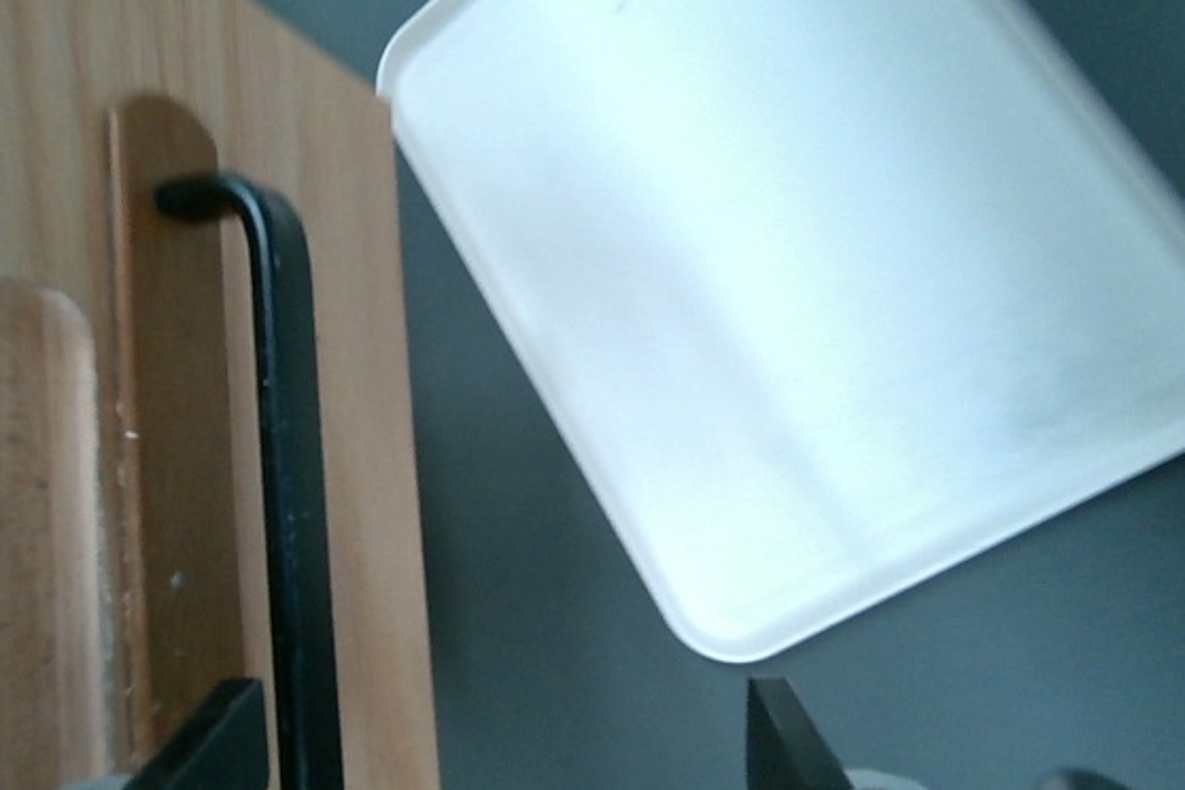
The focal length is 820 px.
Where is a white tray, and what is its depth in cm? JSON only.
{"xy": [848, 294], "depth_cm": 38.4}
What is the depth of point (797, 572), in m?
0.39
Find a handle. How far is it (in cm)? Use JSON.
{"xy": [202, 198], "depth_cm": 16.4}
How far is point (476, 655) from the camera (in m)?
0.45
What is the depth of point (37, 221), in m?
0.14
